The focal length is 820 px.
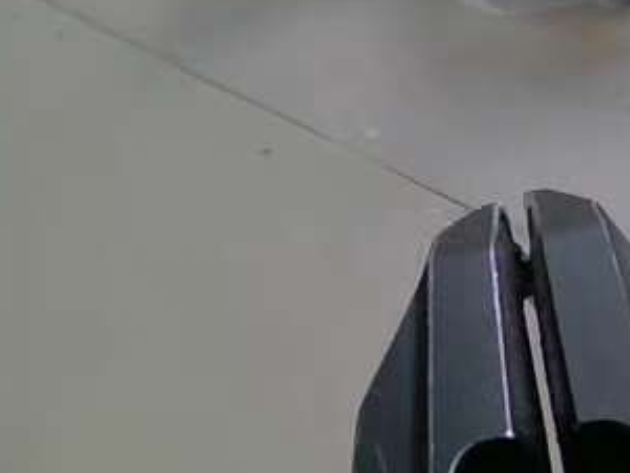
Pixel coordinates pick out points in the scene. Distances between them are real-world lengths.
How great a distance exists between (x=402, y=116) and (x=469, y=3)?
0.161 ft

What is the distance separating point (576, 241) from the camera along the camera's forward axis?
0.251ft

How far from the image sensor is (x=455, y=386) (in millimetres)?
67

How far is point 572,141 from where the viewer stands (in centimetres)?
21.4

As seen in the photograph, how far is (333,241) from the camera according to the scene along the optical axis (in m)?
0.22

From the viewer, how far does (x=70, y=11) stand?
33.1 cm

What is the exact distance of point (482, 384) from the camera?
6.6 centimetres

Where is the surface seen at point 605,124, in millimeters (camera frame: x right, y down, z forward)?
(79, -31, 214)

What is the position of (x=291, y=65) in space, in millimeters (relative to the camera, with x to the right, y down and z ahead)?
(-7, -55, 267)

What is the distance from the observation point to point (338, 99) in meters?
0.25

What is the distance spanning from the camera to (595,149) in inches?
8.25

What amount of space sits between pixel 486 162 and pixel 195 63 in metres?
0.11

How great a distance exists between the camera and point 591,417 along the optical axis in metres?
0.06

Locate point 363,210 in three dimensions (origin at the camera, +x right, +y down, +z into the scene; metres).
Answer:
(0.013, -0.007, 0.222)
